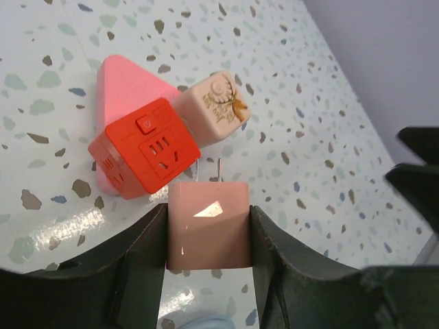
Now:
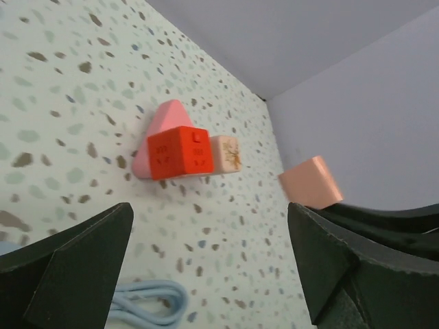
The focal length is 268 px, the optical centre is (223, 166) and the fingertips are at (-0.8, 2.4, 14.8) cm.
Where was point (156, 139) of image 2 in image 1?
[96, 149]
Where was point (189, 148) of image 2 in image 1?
[139, 151]
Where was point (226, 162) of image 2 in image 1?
[220, 122]
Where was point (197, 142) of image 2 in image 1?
[151, 132]
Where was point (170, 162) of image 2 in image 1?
[125, 179]
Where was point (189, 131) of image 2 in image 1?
[129, 124]
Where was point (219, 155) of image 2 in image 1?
[204, 118]
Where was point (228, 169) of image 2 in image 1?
[226, 132]
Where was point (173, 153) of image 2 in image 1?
[120, 167]
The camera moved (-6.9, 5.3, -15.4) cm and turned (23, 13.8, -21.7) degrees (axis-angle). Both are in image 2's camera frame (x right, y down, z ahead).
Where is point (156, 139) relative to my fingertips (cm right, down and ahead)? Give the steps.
Same point in image 1: (96, 149)
Lens distortion: small
With the camera's turn undone = (96, 149) rotated by (-23, -13.8, 21.7) degrees = (-1, 194)
Shift in x = -1 − 156 = -157 px
Pixels from centre = -1 − 223 = -224 px
Depth = (focal length × move right − pixels from centre × move ahead) / shift = (268 × (-6.9) − (-224) × (-15.4)) / (-157) = (-1849.2 − 3449.6) / (-157) = -5298.8 / (-157) = 33.8 cm
Right of the camera ≈ -8.6 cm
Down from the camera ≈ -3.4 cm
From the fingertips = (right, down, depth) − fingertips = (-8.6, -3.4, 33.8) − (-0.8, 2.4, 14.8) = (-7.8, -5.8, 19.0) cm
Between the fingers? no
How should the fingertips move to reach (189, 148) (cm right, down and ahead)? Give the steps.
Same point in image 1: (139, 151)
Lens distortion: small
With the camera's turn undone = (139, 151) rotated by (-23, -13.8, 21.7) degrees = (49, 215)
Shift in x = 49 − 189 = -140 px
Pixels from centre = 49 − 223 = -174 px
Depth = (focal length × move right − pixels from centre × move ahead) / shift = (268 × (-6.9) − (-174) × (-15.4)) / (-140) = (-1849.2 − 2679.6) / (-140) = -4528.8 / (-140) = 32.3 cm
Right of the camera = (x − centre x) × depth / focal length = (189 − 223) × 32.3 / 268 = -4.1 cm
Down from the camera = (y − centre y) × depth / focal length = (148 − 166) × 32.3 / 268 = -2.2 cm
From the fingertips = (right, down, depth) − fingertips = (-4.1, -2.2, 32.3) − (-0.8, 2.4, 14.8) = (-3.3, -4.6, 17.5) cm
Between the fingers? no
